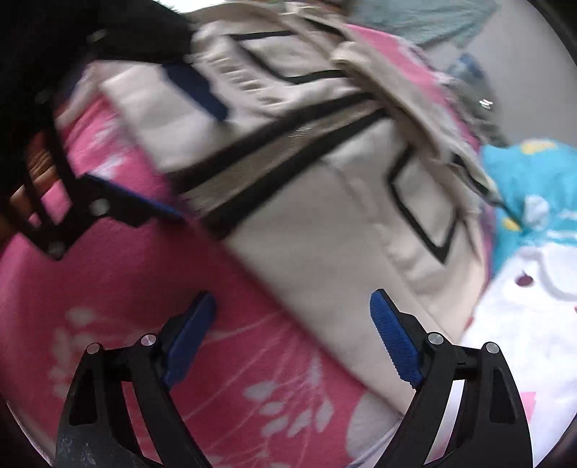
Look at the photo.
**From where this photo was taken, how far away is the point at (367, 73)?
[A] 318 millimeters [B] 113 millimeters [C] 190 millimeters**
C

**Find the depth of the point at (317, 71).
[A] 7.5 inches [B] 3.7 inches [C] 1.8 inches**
A

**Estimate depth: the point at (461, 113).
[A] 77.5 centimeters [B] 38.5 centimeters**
B

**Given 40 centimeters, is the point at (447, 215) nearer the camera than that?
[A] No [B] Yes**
B

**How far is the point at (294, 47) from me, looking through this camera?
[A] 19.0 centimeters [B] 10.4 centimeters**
A

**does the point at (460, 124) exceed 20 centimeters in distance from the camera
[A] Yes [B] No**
A

